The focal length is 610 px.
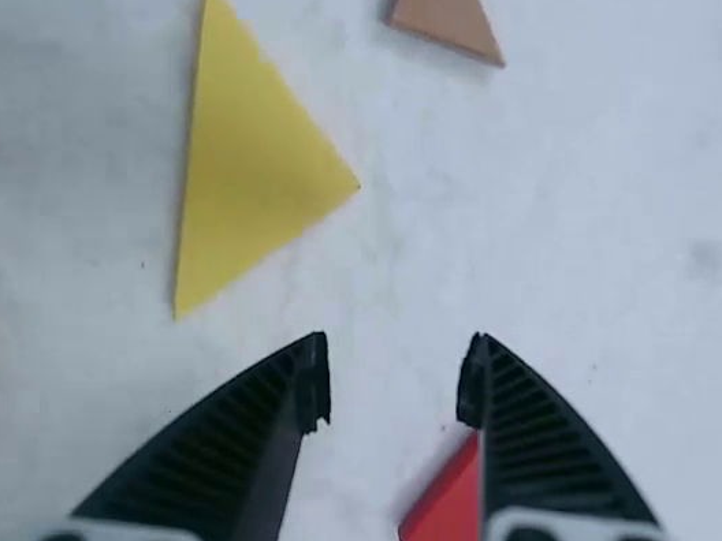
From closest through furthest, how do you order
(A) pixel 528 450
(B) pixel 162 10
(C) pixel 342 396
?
1. (A) pixel 528 450
2. (B) pixel 162 10
3. (C) pixel 342 396

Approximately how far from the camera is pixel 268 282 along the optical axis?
0.588 feet

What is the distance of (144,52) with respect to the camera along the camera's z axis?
0.534 feet

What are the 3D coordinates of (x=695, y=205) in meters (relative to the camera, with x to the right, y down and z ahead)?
(0.094, -0.018, 0.173)

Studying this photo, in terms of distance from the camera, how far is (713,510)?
0.200 meters

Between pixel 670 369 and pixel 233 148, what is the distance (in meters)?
0.143

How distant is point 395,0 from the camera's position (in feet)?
0.508

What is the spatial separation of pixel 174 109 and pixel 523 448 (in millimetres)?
126

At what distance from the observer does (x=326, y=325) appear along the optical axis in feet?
0.600

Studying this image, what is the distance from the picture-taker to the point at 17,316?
0.599 feet

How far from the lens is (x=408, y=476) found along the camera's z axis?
0.197 meters

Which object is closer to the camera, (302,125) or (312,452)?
(302,125)

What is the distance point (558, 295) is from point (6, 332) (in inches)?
6.43

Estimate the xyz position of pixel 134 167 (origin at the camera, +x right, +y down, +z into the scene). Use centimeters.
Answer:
(-6.3, -2.9, 17.1)

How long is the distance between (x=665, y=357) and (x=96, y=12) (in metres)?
0.187

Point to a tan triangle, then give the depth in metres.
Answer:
[445, 3], 0.154 metres

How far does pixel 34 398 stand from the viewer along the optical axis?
0.624 feet

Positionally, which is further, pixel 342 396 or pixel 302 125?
pixel 342 396
